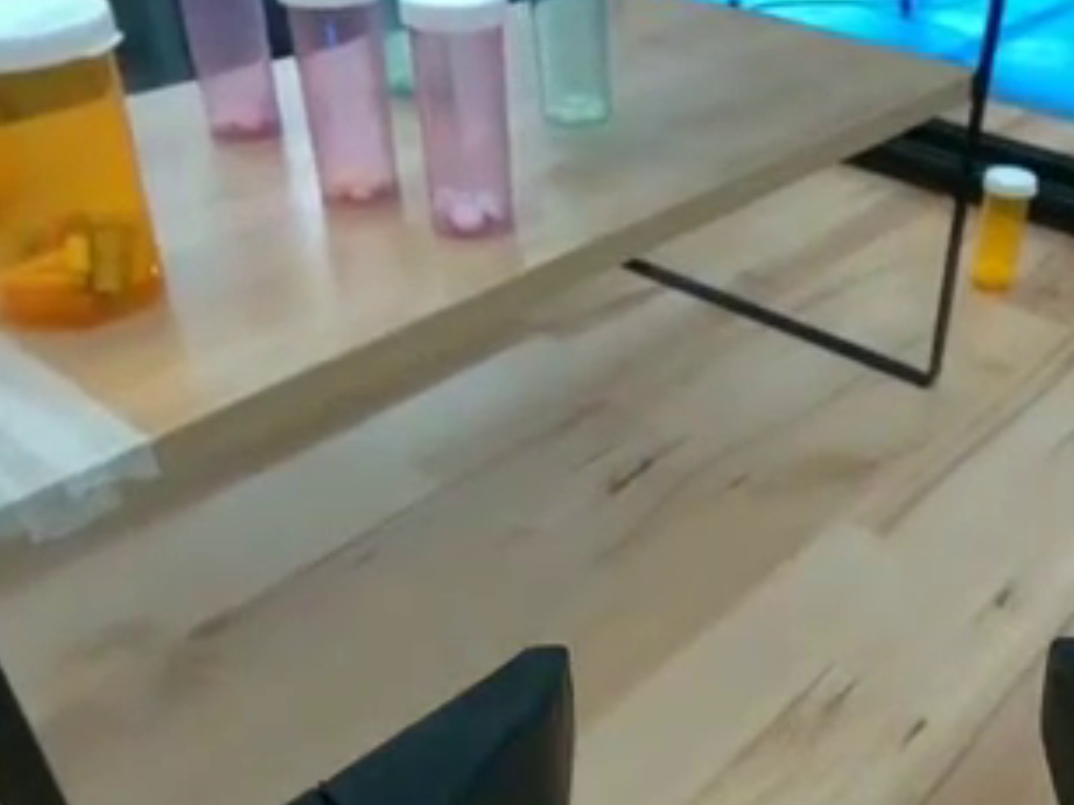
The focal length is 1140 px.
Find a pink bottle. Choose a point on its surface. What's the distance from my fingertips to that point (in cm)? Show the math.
Where the fingertips would meet: pixel (809, 696), depth ≈ 11.0 cm
Pink bottle: pixel (449, 8), depth ≈ 27.3 cm
Ahead = object depth - fingertip depth = 27.3 - 11.0 = 16.3 cm
Right of the fingertips ≈ -7.2 cm
Down from the fingertips ≈ -13.7 cm
Straight-line distance = √(ahead² + right² + down²) = √(16.3² + (-7.2)² + (-13.7)²) = 22.5 cm
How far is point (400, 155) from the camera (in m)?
0.355
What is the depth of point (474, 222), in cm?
30.8
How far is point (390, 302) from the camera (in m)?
0.278
